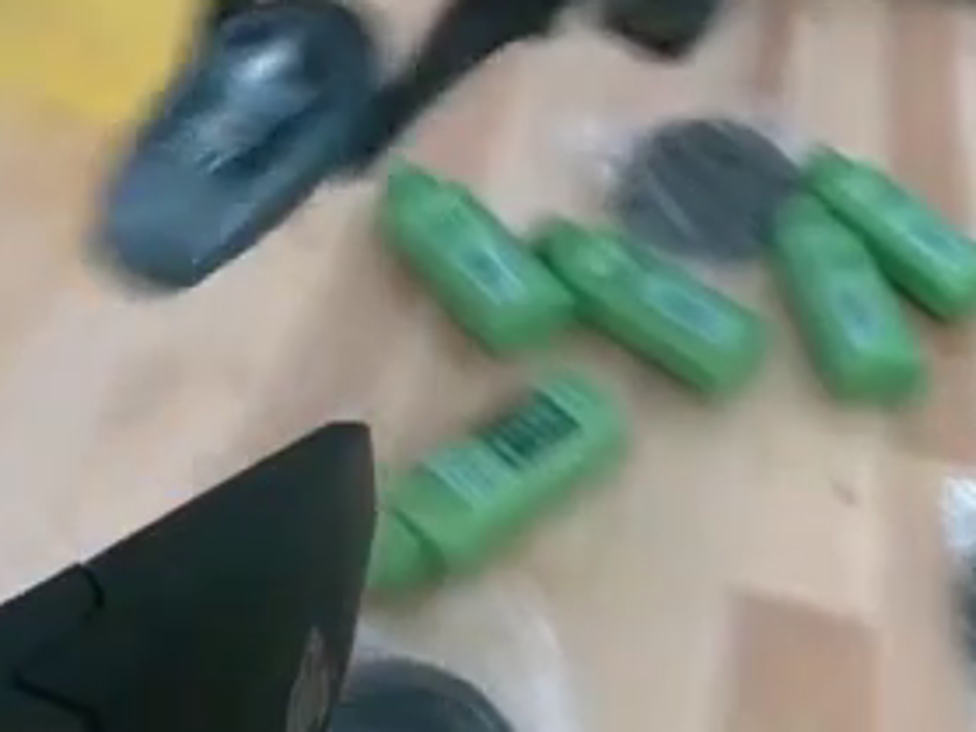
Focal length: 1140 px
the green mini bottle at (648, 302) len - 4 inches
the green mini bottle at (648, 302) observed depth - 17 inches
